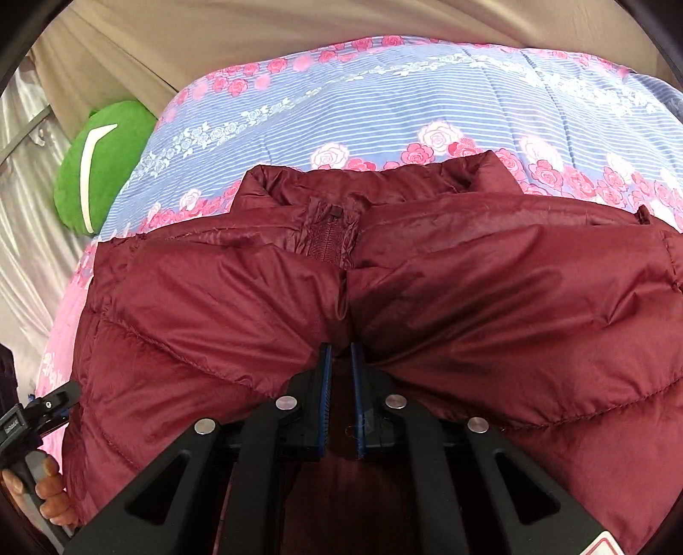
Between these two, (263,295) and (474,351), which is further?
(263,295)

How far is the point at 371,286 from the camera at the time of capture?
0.378 feet

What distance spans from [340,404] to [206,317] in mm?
75

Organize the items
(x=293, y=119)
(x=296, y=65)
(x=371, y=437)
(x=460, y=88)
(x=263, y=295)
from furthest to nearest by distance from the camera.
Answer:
(x=296, y=65) → (x=293, y=119) → (x=460, y=88) → (x=263, y=295) → (x=371, y=437)

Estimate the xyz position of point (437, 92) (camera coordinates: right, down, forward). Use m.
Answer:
(0.093, -0.188, 0.192)

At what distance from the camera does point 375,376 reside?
9.3cm

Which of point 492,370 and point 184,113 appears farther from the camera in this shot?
point 184,113

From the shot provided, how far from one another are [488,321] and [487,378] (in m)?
0.02

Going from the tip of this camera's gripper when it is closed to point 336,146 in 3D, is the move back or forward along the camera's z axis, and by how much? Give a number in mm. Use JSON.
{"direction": "forward", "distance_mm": 99}

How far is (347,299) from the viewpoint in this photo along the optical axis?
122 mm

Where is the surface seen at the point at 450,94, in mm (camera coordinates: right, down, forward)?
(104, -183, 187)

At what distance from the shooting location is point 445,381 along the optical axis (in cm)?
9.3

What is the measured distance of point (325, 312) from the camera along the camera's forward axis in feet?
0.40

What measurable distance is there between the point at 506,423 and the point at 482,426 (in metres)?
0.02

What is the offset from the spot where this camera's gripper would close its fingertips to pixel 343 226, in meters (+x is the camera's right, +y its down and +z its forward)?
(0.000, -0.071, 0.017)

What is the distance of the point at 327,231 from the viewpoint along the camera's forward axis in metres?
0.14

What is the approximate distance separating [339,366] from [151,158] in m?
0.53

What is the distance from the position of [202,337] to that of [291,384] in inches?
2.24

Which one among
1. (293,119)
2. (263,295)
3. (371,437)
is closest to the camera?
(371,437)

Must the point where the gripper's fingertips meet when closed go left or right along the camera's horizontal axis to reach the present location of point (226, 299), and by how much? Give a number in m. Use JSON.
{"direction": "left", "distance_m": 0.057}

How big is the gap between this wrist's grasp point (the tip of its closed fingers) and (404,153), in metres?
0.17

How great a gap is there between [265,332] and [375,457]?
75mm

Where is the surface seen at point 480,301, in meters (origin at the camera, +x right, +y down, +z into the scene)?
(0.054, 0.006, 0.093)

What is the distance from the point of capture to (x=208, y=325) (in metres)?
0.12

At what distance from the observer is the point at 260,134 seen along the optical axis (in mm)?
288

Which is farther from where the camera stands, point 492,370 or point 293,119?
point 293,119

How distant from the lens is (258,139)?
284 mm
